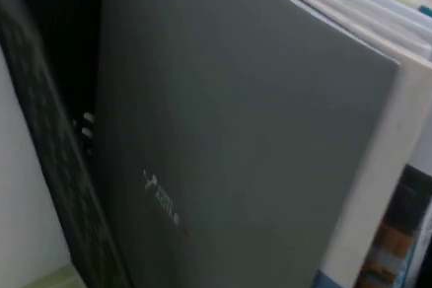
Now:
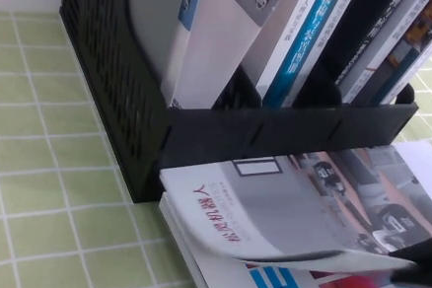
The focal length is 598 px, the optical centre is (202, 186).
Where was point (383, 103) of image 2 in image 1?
out of view
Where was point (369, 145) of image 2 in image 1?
out of view
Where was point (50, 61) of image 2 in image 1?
out of view
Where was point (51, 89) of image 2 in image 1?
out of view
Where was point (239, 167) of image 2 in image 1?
out of view
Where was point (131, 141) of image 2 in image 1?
out of view
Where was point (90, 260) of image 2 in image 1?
out of view
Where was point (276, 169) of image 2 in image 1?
out of view
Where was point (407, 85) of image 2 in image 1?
out of view
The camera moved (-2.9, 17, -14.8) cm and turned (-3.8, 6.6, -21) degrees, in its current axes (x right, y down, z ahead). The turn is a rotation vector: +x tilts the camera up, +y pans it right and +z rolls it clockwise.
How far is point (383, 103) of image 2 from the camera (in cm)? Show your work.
Match in image 1: out of view, so can't triangulate
Depth by eye ≈ 55.1 cm
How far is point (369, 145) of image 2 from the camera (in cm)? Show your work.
Match in image 1: out of view, so can't triangulate
Depth by eye ≈ 57.3 cm
